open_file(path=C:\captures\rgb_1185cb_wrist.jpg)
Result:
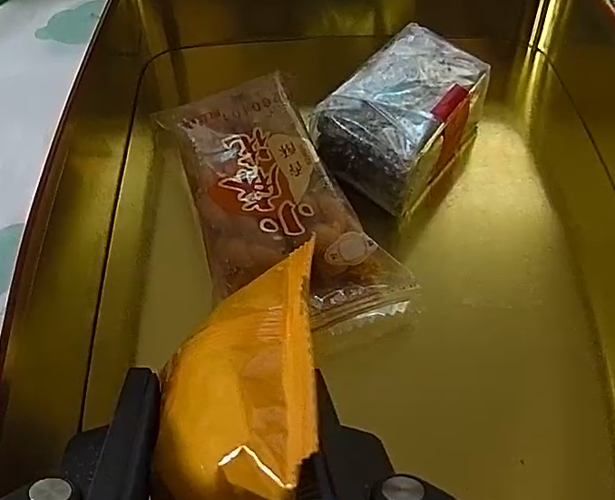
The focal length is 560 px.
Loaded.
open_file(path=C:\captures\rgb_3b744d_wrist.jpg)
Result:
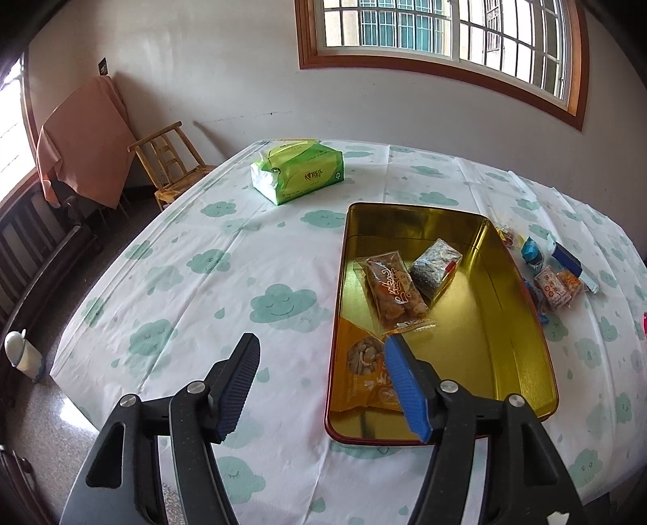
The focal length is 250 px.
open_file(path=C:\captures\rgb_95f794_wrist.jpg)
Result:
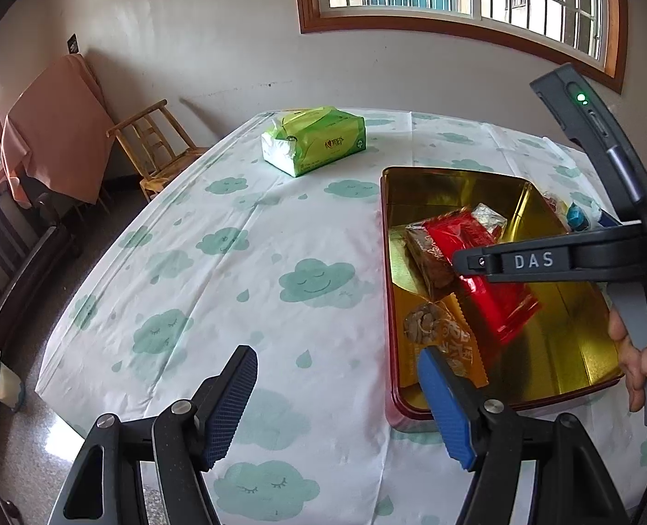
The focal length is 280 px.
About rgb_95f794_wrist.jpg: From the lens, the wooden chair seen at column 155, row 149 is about 128.1 cm away.
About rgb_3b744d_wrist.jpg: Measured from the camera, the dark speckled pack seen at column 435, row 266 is 22.5 cm away.
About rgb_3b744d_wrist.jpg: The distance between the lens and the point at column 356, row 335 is 17.7 cm.
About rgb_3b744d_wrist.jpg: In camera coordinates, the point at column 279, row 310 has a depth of 23.6 cm.
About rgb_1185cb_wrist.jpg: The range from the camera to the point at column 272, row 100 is 17.2 cm.
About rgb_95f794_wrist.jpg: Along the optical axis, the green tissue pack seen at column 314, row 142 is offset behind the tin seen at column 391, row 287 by 19.1 cm.
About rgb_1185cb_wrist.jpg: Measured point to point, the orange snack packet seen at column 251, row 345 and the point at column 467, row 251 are 9.5 cm apart.
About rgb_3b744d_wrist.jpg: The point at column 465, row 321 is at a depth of 21.3 cm.
